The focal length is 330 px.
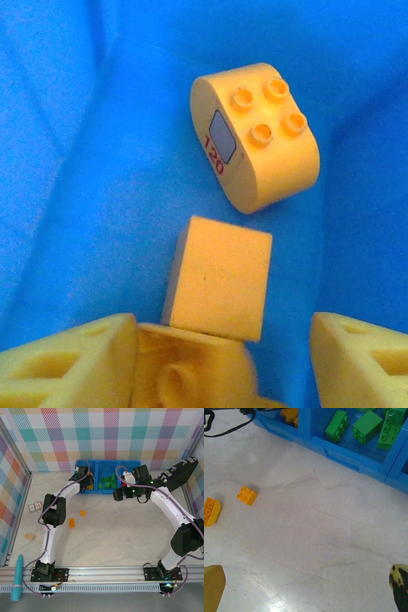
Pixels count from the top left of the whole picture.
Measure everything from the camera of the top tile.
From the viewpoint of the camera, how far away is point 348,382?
0.066 metres

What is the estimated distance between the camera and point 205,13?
0.492 ft

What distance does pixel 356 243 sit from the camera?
0.138m

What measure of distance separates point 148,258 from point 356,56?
0.428ft

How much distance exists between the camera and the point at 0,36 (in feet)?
0.278

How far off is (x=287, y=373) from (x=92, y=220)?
0.105m

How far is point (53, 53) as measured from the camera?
113mm

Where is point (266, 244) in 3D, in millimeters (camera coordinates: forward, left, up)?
(123, -23, -15)

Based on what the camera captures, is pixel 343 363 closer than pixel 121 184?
Yes

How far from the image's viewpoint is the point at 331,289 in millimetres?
145

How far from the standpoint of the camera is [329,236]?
157mm

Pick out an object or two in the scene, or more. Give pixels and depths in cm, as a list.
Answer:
- smooth-faced yellow brick (217, 276): 11.6 cm
- rounded yellow brick (255, 136): 12.6 cm

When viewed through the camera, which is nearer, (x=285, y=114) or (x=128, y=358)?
(x=128, y=358)

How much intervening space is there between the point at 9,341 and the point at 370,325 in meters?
0.123

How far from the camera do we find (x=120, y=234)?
0.474 ft

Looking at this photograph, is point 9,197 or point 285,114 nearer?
point 9,197

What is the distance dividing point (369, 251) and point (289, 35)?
3.95 inches

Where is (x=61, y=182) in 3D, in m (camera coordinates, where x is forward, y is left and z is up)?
(0.145, 0.061, 0.009)
